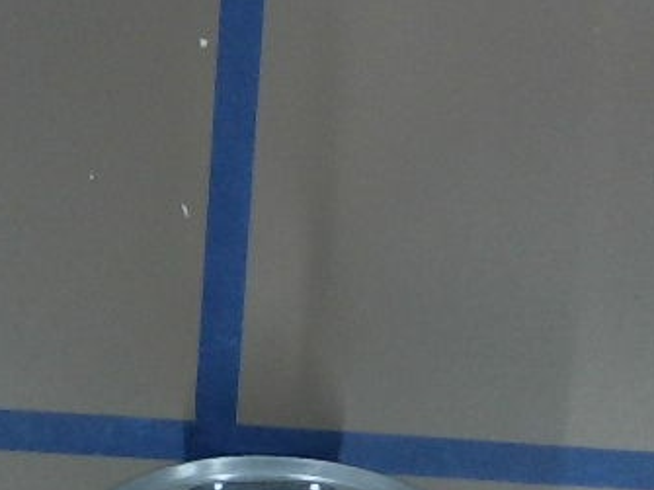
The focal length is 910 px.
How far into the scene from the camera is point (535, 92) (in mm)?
217

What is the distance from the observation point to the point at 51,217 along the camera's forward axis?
20.6cm

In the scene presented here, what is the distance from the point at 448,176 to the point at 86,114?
85 mm

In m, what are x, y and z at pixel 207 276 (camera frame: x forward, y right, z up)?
(0.212, -0.028, -0.007)

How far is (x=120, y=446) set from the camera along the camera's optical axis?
0.213 metres

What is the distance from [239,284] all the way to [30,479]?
0.224 ft

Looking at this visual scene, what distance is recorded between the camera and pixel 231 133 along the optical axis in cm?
20.9

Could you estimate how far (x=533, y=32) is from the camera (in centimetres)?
21.6

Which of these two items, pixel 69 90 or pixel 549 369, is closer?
pixel 69 90

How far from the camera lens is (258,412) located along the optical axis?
0.216 m

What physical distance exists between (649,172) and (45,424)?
0.510ft

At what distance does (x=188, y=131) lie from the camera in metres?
0.208

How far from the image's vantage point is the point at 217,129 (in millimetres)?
209

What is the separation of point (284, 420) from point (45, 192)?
7.8cm

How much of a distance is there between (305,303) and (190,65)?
0.062 metres

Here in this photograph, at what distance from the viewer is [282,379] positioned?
0.216 m

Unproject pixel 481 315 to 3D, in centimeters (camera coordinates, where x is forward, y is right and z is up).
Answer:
(22.1, 3.7, -1.7)

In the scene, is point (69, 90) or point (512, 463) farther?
point (512, 463)

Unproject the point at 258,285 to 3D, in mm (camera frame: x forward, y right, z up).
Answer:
(213, -16, -10)

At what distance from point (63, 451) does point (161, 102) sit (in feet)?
0.281
